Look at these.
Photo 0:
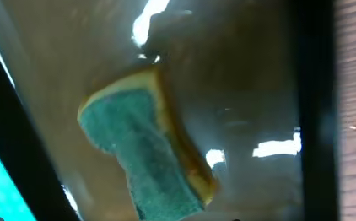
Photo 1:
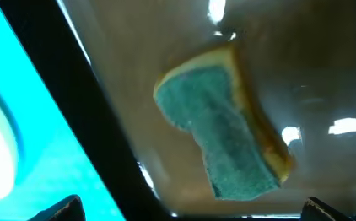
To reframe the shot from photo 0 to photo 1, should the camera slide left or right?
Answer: Left.
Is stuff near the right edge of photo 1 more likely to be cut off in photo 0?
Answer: No.
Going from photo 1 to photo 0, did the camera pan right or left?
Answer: Right.
